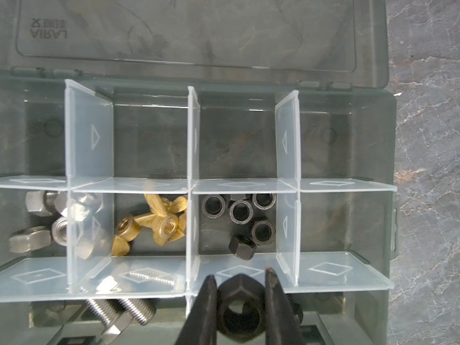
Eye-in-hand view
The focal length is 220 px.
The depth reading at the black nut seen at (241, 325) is 9 centimeters.
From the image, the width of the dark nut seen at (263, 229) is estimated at 2 centimeters.
